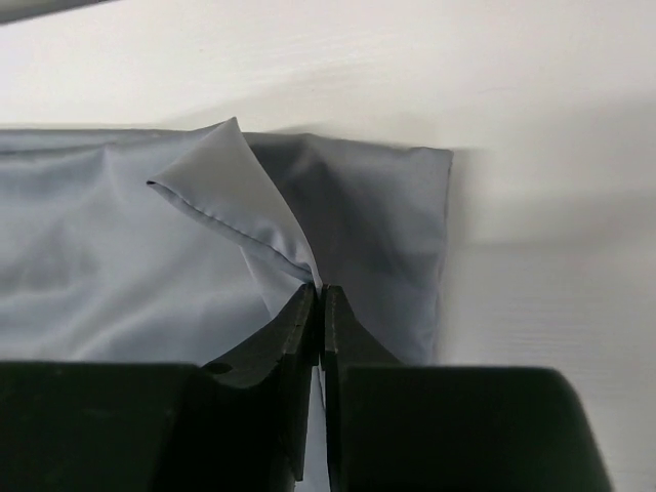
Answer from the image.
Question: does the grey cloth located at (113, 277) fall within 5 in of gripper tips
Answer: no

